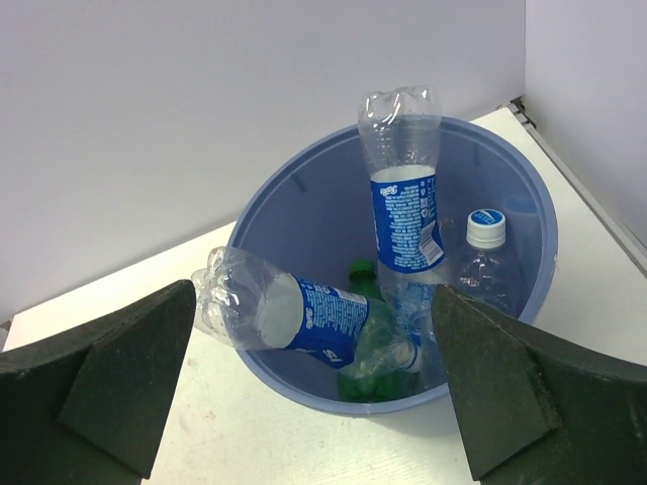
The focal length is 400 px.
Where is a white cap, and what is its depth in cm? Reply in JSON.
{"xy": [486, 222], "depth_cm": 31.4}
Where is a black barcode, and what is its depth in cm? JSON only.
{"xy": [430, 250], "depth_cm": 30.8}
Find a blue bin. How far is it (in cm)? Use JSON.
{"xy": [306, 221], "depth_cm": 39.2}
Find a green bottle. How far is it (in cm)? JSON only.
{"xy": [391, 386], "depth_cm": 36.9}
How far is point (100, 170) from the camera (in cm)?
62.6
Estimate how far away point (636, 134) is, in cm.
43.4
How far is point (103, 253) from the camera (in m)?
0.776
